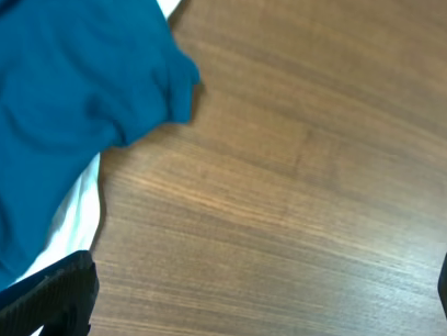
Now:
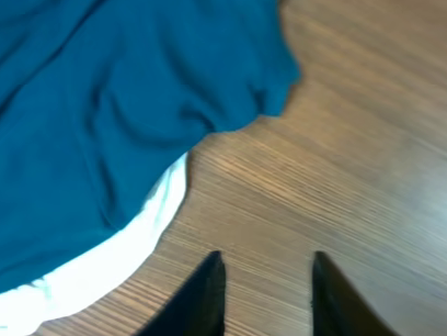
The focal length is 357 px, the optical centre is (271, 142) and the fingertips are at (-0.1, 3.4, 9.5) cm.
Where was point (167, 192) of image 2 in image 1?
[77, 221]
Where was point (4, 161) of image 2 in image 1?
out of view
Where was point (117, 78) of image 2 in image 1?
[12, 86]
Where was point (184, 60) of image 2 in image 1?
[85, 63]
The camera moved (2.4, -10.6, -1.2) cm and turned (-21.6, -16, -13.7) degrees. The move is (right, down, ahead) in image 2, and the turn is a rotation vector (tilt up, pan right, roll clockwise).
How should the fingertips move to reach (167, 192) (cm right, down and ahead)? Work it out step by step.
Match in image 1: (77, 221)
Lens distortion: small
Corrected for the turn = (77, 221) rotated by (21.6, 16, 13.7) degrees = (194, 51)
Shift in y = 51 - 192 = -141 px
Pixels from centre = 51 - 142 = -91 px
Depth = (focal length · move down - pixels from centre · move ahead) / shift = (357 · (-10.6) - (-91) · (-1.2)) / (-141) = (-3784.2 - 109.2) / (-141) = -3893.4 / (-141) = 27.6 cm
Right of the camera = (x - centre x) · depth / focal length = (167 - 271) · 27.6 / 357 = -8.0 cm
Down from the camera = (y - centre y) · depth / focal length = (192 - 142) · 27.6 / 357 = 3.9 cm
From the fingertips = (right, down, depth) - fingertips = (-8.0, 3.9, 27.6) - (-0.1, 3.4, 9.5) = (-7.9, 0.5, 18.1) cm
Between the fingers? no
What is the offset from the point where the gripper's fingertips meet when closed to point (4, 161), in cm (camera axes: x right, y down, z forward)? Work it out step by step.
Match in image 1: out of view, so can't triangulate
Estimated depth ≈ 24.1 cm
Right of the camera ≈ -18.3 cm
Down from the camera ≈ 1.3 cm
From the fingertips = (right, down, depth) - fingertips = (-18.3, 1.3, 24.1) - (-0.1, 3.4, 9.5) = (-18.2, -2.1, 14.6) cm
Between the fingers? no
